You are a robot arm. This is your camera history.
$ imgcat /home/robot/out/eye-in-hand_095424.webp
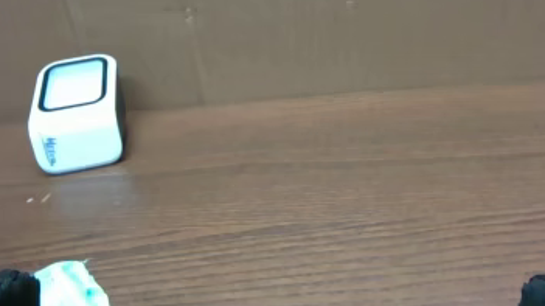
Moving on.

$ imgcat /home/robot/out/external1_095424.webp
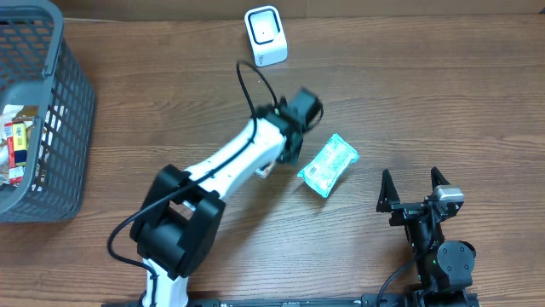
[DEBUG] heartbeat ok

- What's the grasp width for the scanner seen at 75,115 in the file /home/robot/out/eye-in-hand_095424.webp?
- 3.7 inches
